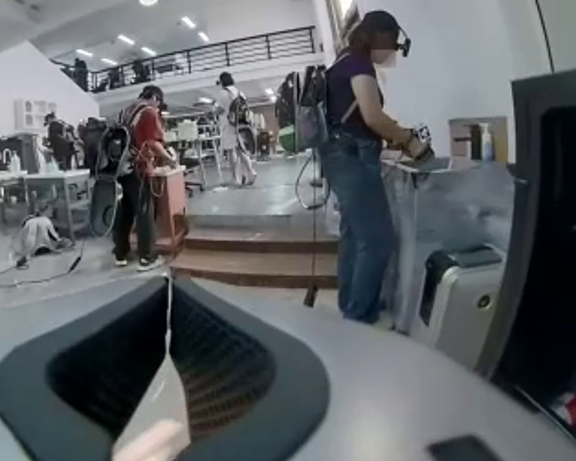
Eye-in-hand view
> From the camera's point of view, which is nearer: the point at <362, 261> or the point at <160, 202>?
point at <362, 261>
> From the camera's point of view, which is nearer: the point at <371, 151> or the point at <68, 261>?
point at <371, 151>
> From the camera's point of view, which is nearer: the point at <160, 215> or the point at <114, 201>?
point at <114, 201>
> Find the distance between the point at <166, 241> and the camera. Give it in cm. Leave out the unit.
223
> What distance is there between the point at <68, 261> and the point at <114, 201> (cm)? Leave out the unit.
88
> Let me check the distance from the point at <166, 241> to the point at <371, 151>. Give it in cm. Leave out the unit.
175
